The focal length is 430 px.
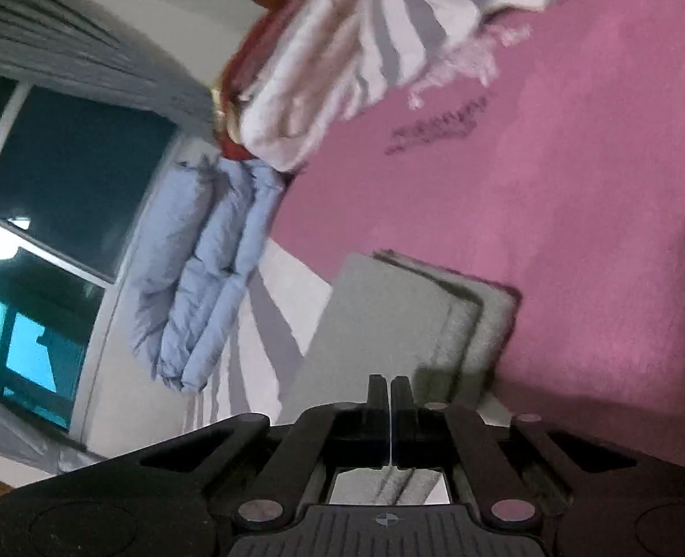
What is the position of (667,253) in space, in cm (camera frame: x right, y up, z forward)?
(10.3, 0.8, 10.8)

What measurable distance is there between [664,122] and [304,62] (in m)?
0.789

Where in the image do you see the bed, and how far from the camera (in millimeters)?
(618, 173), 139 millimeters

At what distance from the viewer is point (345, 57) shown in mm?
808

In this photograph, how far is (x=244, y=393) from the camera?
516mm

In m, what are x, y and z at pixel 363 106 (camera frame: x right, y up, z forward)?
(0.027, 0.250, 0.593)

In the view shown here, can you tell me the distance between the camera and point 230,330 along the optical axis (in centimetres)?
86.7

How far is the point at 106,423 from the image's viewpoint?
1.703m

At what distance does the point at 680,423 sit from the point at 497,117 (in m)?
0.210

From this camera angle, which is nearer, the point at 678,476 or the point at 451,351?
the point at 678,476

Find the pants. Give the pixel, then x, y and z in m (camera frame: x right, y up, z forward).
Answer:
(388, 323), at (0.022, -0.022, 0.206)

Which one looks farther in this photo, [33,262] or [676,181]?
[33,262]

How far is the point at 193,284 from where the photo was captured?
35.20 inches

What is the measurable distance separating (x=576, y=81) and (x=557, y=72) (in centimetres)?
2.3

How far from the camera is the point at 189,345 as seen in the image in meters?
0.909

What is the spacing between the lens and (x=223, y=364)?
775mm

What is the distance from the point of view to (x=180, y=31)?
1581mm

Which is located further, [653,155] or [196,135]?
[196,135]

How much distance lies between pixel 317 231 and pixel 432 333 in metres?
0.349
